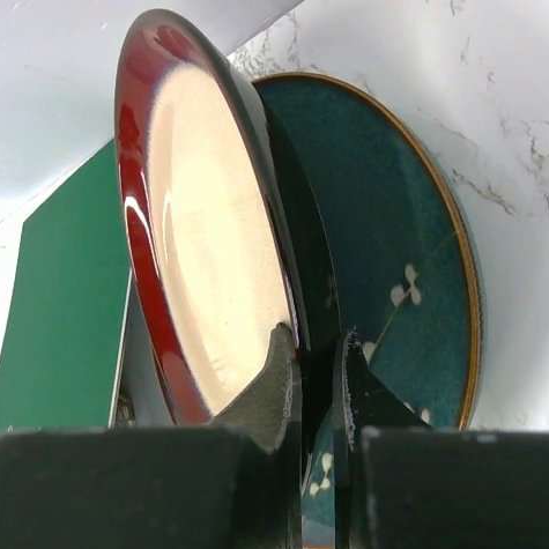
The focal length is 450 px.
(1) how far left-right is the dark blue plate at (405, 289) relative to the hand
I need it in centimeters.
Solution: Roughly 3.1 centimeters to the right for the dark blue plate at (405, 289).
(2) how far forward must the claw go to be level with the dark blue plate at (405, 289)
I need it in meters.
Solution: That'd be 0.024 meters.
